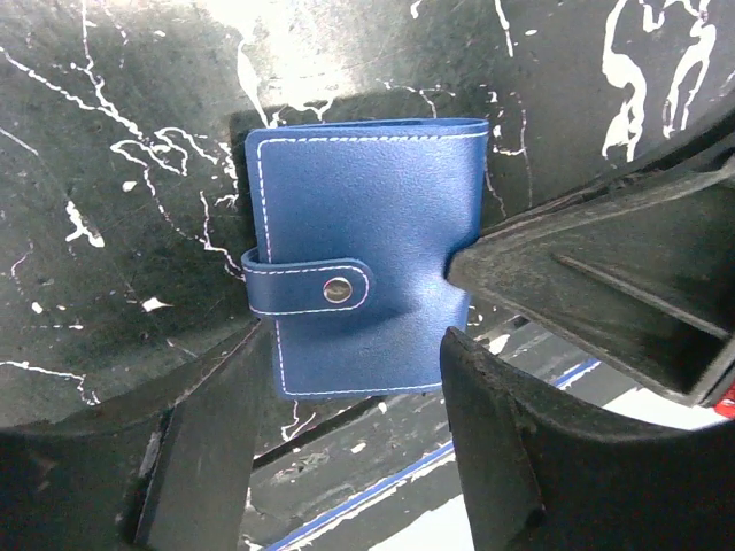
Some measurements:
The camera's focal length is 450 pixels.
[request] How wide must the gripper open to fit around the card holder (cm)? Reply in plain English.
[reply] About 7.1 centimetres across.
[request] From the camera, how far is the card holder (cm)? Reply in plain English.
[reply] Close to 14.3 centimetres.
